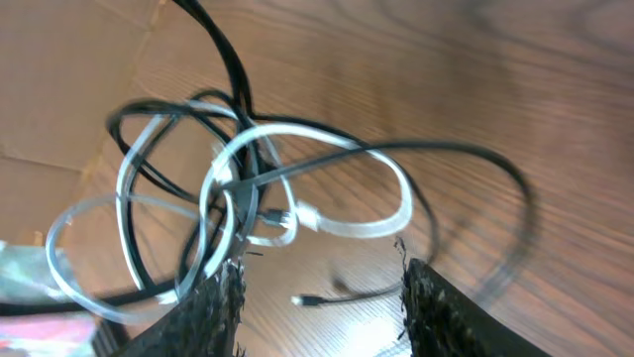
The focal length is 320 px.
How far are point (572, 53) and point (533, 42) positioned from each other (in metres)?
0.032

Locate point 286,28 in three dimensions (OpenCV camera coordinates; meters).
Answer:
(-0.041, -0.224, 0.484)

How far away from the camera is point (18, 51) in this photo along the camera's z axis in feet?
2.068

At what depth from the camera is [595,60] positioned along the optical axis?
0.258 meters

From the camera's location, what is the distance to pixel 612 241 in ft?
0.754

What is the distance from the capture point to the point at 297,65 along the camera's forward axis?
454 mm

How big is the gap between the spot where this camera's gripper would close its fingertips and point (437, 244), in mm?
235

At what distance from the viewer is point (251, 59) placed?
0.517 meters

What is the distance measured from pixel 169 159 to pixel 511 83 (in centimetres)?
54.2

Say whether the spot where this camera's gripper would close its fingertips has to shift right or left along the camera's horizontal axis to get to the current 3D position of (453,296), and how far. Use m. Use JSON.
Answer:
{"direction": "right", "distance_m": 0.031}

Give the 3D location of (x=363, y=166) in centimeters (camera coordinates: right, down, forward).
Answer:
(5.5, -1.2, 36.0)

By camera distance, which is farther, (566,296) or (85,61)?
(85,61)

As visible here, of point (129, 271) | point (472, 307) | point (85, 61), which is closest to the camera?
point (472, 307)

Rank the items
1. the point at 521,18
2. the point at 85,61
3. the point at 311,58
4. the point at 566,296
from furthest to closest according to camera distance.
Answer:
the point at 85,61 > the point at 311,58 > the point at 521,18 > the point at 566,296

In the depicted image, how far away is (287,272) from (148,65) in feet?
2.026

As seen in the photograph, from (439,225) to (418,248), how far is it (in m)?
0.029

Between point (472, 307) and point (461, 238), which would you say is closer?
point (472, 307)

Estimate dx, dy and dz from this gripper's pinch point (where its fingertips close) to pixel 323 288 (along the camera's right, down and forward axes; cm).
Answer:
(1.1, 8.8, 26.0)

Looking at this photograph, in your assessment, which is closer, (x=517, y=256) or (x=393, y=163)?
(x=517, y=256)

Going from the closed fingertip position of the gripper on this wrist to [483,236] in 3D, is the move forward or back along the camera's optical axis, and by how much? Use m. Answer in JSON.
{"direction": "forward", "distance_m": 0.182}

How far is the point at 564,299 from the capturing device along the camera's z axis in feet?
0.781

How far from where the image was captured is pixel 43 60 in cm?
66.1

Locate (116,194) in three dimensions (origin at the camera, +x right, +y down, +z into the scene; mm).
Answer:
(-424, 39, 686)

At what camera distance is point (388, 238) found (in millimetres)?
325

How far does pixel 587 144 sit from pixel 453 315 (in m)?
0.268

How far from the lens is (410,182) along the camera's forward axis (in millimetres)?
324

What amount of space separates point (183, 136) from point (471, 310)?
59.3cm
